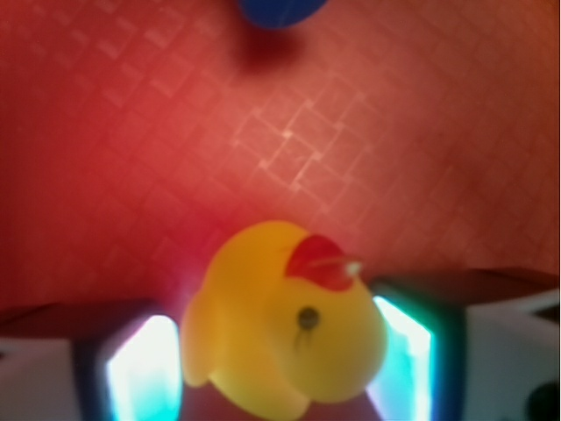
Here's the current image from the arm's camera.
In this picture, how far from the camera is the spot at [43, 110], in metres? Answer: 0.064 m
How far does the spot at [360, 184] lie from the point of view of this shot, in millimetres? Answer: 64 mm
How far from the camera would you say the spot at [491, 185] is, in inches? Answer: 2.5 in
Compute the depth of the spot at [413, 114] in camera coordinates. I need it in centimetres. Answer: 6.3 cm
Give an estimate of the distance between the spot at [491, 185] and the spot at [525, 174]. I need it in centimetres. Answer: 1.0 cm
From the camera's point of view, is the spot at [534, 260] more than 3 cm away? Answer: Yes
